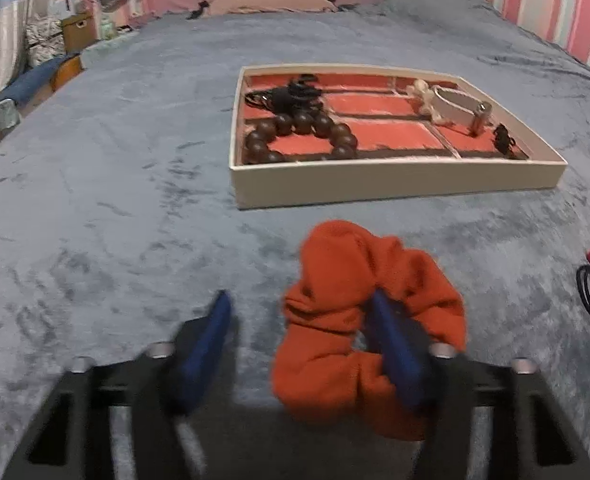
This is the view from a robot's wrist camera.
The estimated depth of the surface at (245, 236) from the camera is 180 mm.
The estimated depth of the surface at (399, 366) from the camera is 80 mm.
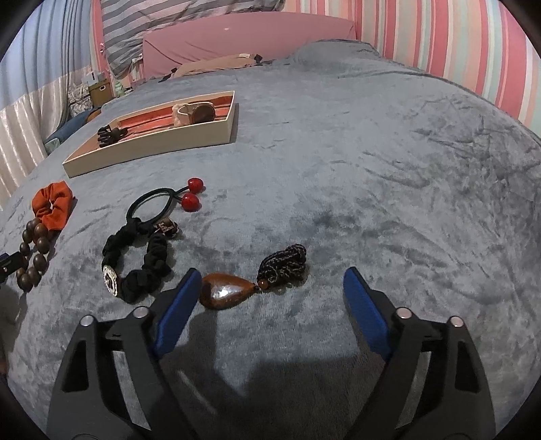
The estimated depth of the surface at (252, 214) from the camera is 173 mm.
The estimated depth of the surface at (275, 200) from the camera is 184 mm.
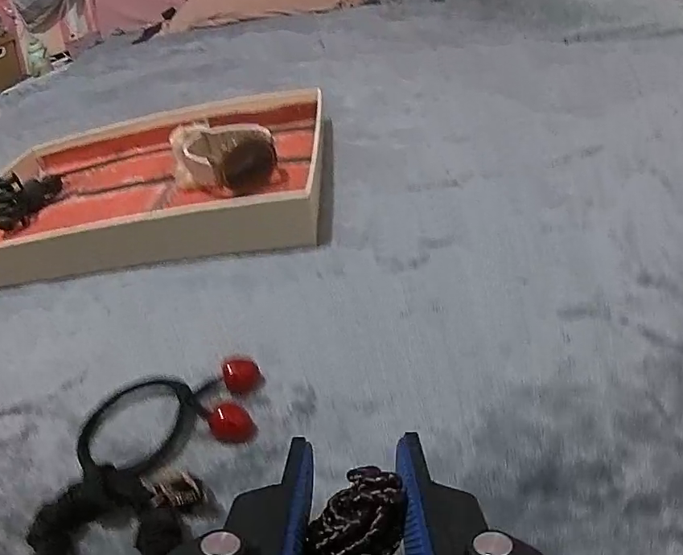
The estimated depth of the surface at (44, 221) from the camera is 372 mm.
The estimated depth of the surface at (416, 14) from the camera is 1130 mm.
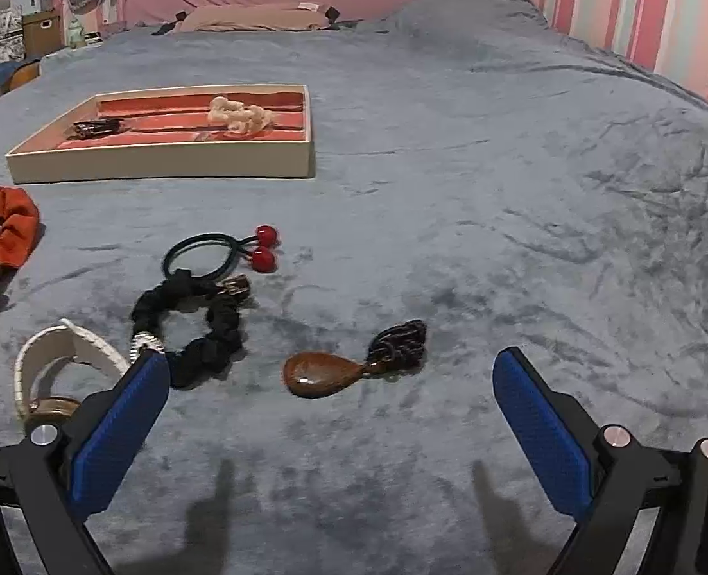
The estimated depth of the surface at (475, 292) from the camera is 251 mm.
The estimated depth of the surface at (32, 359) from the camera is 145 mm.
